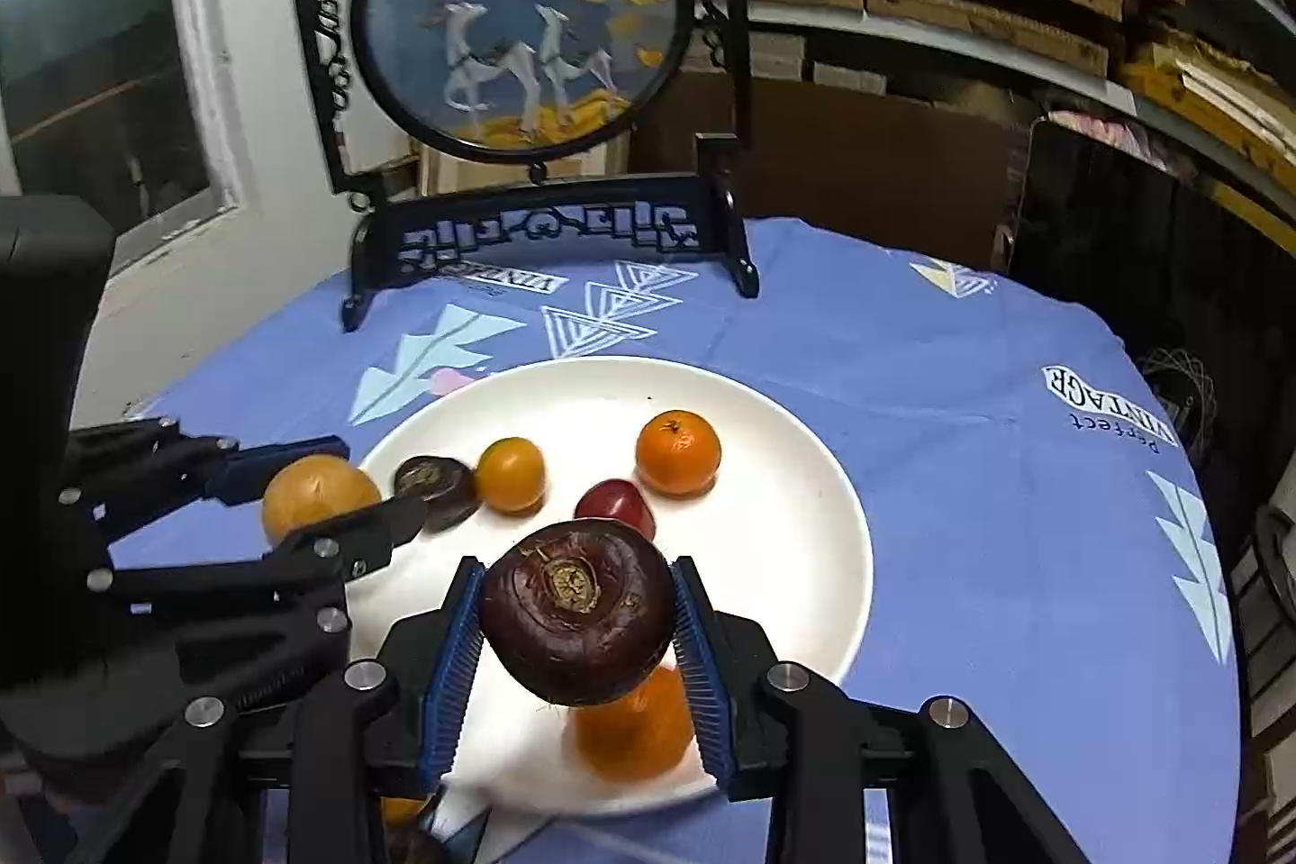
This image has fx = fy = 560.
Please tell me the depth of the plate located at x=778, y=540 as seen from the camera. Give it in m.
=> 0.256 m
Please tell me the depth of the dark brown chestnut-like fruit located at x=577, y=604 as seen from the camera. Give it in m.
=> 0.105 m
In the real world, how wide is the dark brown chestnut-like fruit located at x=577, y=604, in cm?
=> 3.9 cm
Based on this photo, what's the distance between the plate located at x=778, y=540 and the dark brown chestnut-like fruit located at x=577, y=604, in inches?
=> 7.1 in
